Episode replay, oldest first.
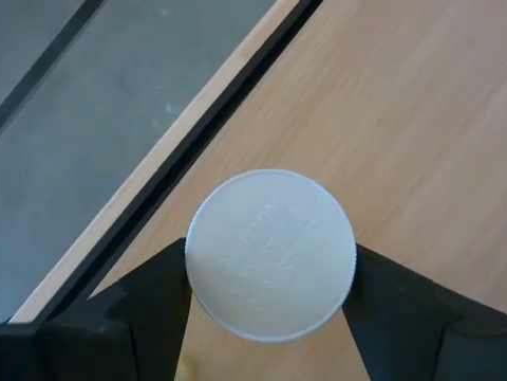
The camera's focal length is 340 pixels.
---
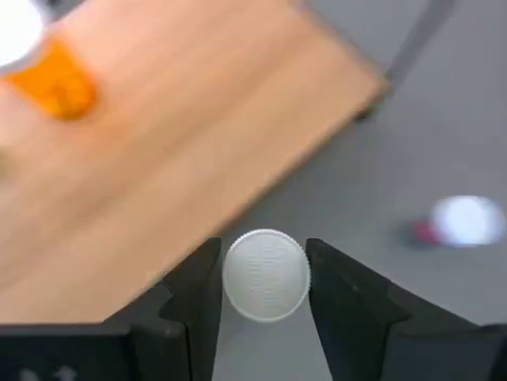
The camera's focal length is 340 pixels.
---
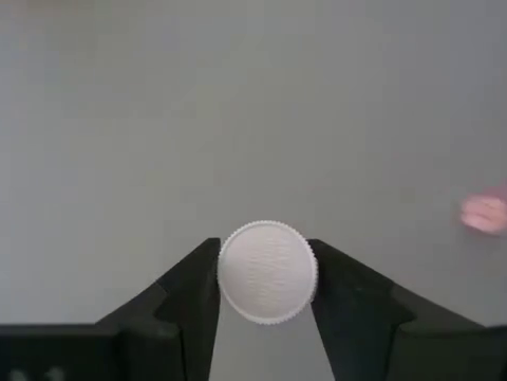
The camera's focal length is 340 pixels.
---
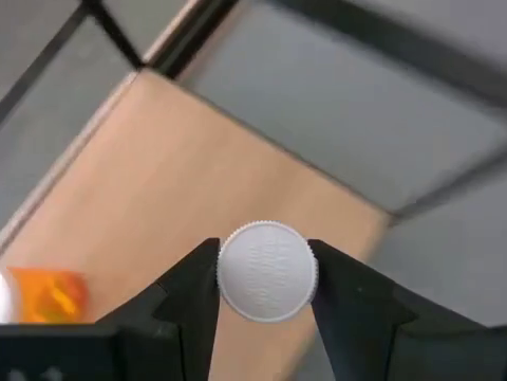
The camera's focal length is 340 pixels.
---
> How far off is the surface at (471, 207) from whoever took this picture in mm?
242 mm.
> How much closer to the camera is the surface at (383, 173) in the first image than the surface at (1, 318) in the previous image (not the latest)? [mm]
52 mm.
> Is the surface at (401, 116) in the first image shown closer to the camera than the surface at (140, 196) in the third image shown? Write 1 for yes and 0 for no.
1
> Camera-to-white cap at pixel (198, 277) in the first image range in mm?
85 mm.
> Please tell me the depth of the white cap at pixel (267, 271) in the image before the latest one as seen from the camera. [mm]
87 mm.
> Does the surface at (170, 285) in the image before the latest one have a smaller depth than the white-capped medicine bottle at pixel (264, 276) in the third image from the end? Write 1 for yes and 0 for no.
1
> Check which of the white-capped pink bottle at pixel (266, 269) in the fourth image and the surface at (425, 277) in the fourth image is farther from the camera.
The surface at (425, 277) in the fourth image.
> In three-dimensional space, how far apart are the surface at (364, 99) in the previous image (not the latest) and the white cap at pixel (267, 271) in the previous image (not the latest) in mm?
155 mm.
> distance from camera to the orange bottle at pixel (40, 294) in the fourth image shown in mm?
174 mm.
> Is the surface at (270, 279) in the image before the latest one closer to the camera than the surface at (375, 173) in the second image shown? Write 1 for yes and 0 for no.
1
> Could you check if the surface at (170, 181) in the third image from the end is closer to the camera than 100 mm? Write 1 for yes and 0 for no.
0
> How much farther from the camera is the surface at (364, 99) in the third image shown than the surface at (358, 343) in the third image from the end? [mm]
137 mm.
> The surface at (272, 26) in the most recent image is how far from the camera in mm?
294 mm.
